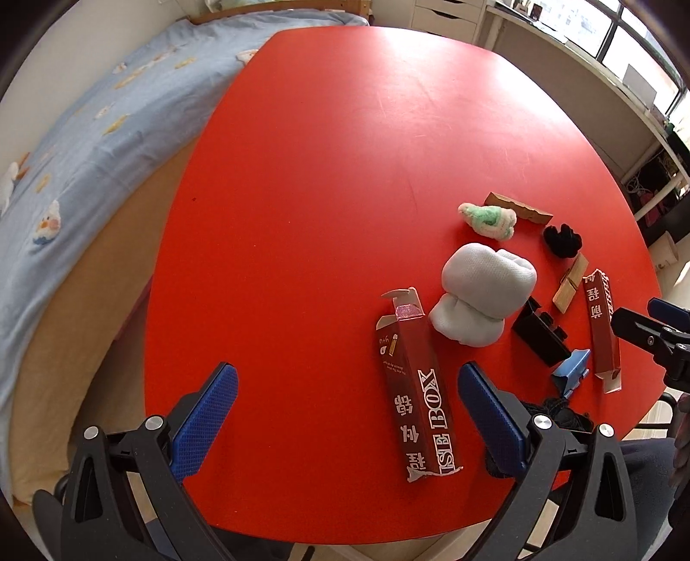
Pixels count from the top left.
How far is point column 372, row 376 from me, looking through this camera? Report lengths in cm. about 12.4 cm
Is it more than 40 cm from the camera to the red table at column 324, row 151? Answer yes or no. no
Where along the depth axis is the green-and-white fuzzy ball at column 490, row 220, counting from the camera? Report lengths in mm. about 140 mm
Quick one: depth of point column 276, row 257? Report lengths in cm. about 14.4 cm
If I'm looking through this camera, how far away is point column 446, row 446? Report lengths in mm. about 97 mm
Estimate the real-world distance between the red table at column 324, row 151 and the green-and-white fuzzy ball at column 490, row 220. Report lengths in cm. about 12.5 cm
